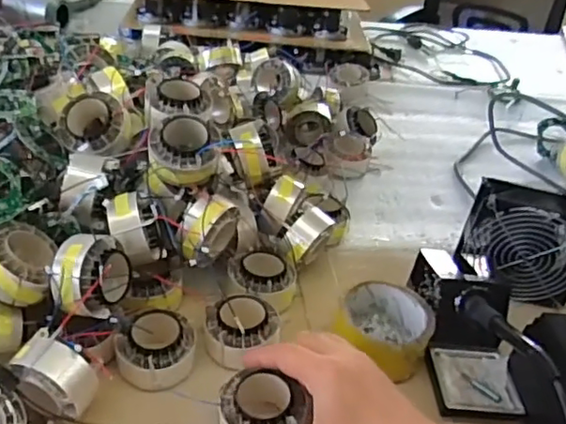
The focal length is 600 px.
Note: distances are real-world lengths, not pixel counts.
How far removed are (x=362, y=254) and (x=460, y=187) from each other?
0.242 meters

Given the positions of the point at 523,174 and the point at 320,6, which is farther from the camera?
the point at 320,6

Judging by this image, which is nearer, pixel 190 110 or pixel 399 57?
pixel 190 110

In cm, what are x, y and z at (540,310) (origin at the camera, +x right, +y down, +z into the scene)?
(27.8, 10.6, 65.0)

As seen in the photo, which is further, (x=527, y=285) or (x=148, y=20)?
(x=148, y=20)

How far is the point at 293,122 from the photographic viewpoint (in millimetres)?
858

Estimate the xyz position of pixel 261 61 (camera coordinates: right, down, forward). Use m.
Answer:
(-0.032, -0.225, 0.891)

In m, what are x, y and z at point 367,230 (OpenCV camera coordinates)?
(0.102, 0.022, 0.724)

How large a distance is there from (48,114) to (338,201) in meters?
0.325

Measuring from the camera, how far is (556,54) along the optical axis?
4.535 feet

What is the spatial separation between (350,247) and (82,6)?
0.896 metres

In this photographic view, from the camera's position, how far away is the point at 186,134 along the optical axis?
0.562m

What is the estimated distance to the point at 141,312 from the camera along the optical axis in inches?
20.54

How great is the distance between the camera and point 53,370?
43.1 centimetres

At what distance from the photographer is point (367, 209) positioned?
0.767 metres

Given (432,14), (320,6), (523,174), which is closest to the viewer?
(523,174)

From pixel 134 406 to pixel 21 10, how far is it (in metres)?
0.863

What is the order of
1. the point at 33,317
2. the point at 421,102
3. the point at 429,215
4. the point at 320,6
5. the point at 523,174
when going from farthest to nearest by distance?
1. the point at 320,6
2. the point at 421,102
3. the point at 523,174
4. the point at 429,215
5. the point at 33,317

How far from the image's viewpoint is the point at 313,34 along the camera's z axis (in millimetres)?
1130

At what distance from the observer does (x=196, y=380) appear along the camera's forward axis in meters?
0.512

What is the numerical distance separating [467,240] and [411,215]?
14.9 centimetres

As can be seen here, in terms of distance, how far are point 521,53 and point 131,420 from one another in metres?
1.267

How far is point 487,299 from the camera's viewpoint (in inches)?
21.00
